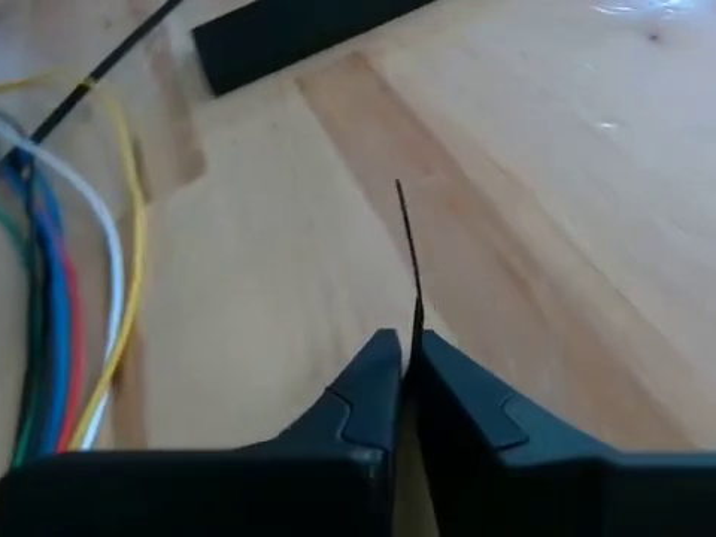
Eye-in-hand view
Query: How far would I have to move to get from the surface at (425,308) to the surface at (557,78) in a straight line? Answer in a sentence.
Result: Taking depth into account, the surface at (425,308) and the surface at (557,78) are 9.4 centimetres apart.
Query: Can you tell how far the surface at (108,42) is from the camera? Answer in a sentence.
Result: From the viewpoint of this photo, the surface at (108,42) is 26.6 centimetres away.
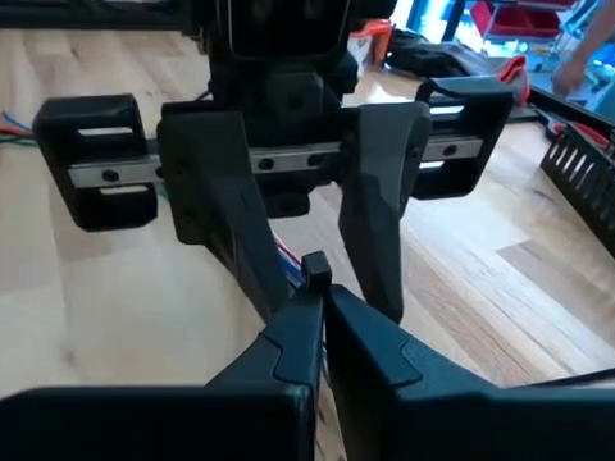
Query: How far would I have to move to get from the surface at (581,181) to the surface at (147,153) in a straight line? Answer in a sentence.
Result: Taking depth into account, the surface at (581,181) and the surface at (147,153) are 36.2 centimetres apart.
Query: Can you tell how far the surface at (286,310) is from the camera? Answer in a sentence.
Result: From the viewpoint of this photo, the surface at (286,310) is 8.5 centimetres away.
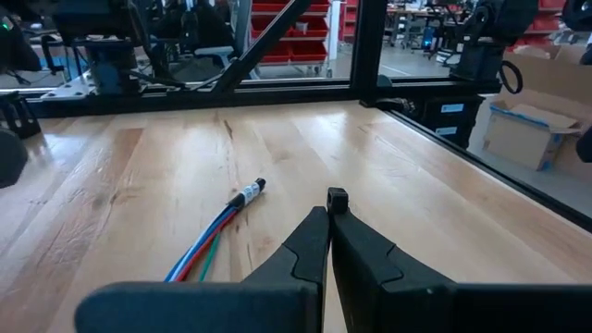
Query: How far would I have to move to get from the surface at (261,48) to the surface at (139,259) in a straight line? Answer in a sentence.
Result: Taking depth into account, the surface at (261,48) and the surface at (139,259) are 32.6 centimetres apart.
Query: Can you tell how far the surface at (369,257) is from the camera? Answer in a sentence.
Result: From the viewpoint of this photo, the surface at (369,257) is 6.8 centimetres away.
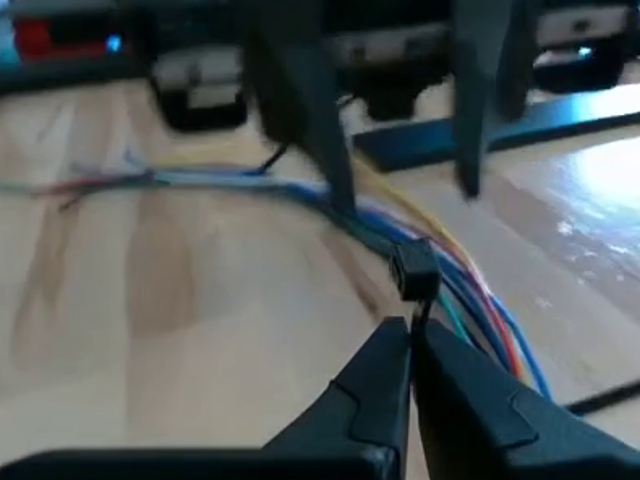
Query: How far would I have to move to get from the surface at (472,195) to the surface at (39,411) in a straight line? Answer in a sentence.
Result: Taking depth into account, the surface at (472,195) and the surface at (39,411) are 15.5 centimetres apart.
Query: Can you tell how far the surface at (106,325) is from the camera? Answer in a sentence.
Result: From the viewpoint of this photo, the surface at (106,325) is 21.6 centimetres away.
